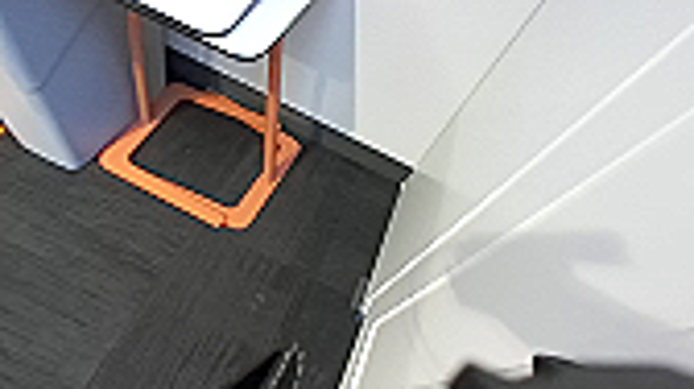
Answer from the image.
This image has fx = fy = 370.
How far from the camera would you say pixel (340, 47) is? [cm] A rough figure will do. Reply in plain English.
The distance between the lens and pixel (340, 47) is 105 cm.

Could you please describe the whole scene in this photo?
The photo looks down at a dark carpeted floor where it meets pale walls in a corner. A small table with a white top stands on an orange frame base, next to a pale grey-blue padded-looking piece on the left. Dark, blurry shapes appear along the bottom edge, and a soft shadow falls on the white surface at the right.

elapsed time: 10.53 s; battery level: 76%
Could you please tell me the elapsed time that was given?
The elapsed time given is 10.53 s.

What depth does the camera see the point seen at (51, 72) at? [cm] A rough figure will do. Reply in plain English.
The z-distance from the camera to the point seen at (51, 72) is 80 cm.

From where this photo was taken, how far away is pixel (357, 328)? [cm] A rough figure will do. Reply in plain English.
Judging by eye, pixel (357, 328) is 107 cm from the camera.

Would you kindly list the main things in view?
Small table, pale grey-blue object, carpet, white walls, dark shapes

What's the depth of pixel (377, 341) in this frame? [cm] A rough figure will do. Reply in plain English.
Pixel (377, 341) is at a depth of 89 cm.

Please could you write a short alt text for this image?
A white-topped table with an orange base stands on dark carpet near the corner of a pale room.

